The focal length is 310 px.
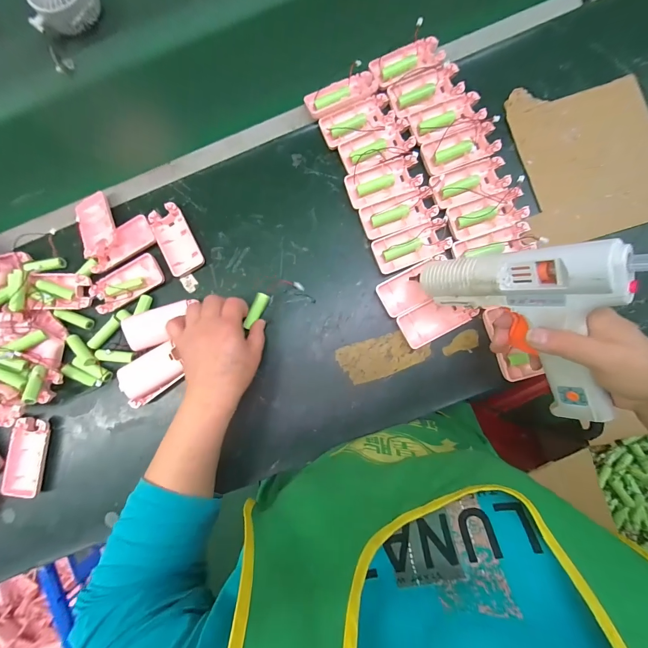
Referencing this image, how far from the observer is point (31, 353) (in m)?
0.393

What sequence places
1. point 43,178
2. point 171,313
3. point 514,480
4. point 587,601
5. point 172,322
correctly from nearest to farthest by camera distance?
point 587,601 < point 514,480 < point 172,322 < point 171,313 < point 43,178

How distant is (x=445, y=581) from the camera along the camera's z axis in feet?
0.673

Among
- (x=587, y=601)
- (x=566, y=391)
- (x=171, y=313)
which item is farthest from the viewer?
(x=171, y=313)

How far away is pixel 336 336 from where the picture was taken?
0.404m

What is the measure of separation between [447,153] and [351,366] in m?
0.304

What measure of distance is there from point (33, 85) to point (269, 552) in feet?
2.712

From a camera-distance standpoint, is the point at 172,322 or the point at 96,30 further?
the point at 96,30

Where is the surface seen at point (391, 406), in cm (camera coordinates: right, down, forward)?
(8.3, 10.1, 38.4)

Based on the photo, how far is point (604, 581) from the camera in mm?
185

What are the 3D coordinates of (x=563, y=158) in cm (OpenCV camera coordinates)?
(31.4, -21.8, 41.2)

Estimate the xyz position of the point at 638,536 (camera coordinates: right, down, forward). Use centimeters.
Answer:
(53.1, 35.9, 52.9)

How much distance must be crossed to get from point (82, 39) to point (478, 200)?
0.619m

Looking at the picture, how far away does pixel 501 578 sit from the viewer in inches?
8.02

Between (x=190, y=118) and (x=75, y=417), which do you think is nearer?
(x=75, y=417)

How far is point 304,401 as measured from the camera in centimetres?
39.9

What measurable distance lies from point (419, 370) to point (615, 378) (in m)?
0.183

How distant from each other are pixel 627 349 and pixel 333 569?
10.34 inches

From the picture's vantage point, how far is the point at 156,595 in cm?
26.5

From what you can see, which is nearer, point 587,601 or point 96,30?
point 587,601

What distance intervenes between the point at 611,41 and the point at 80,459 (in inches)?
35.39

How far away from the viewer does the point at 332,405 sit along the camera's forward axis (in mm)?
393

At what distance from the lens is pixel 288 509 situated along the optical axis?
25.4 cm
